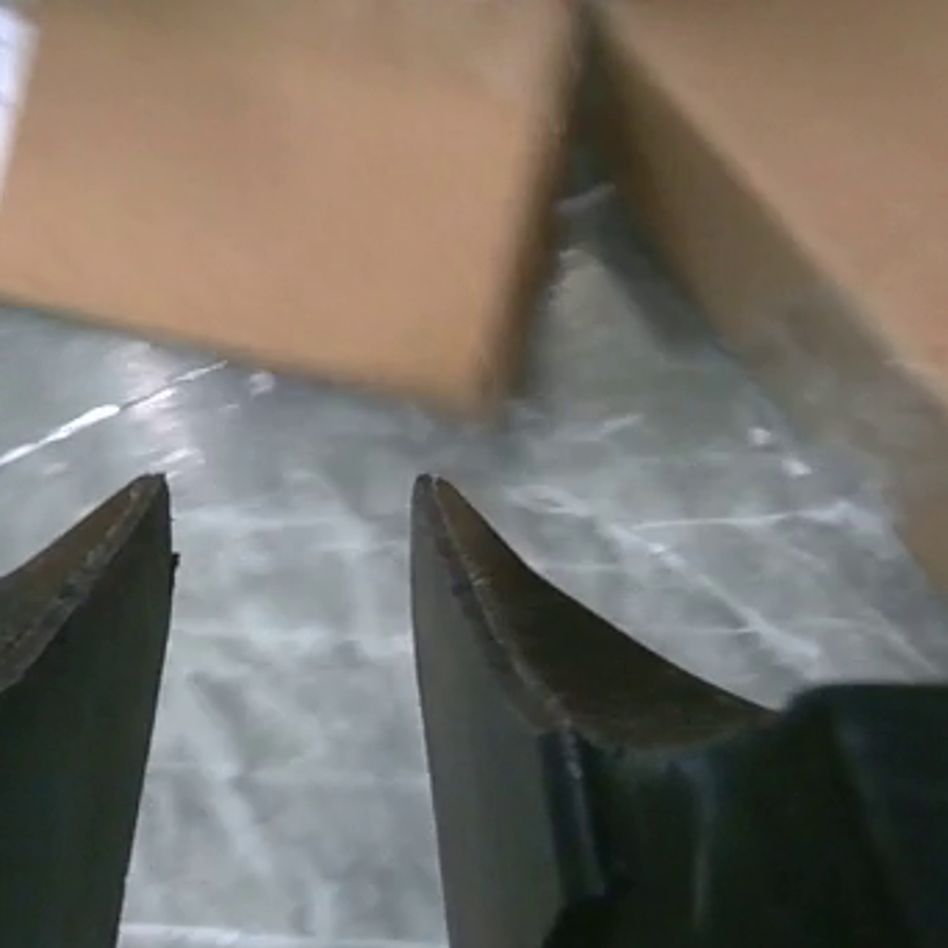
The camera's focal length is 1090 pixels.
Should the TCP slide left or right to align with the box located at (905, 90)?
Right
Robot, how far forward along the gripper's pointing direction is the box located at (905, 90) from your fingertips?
5.1 centimeters
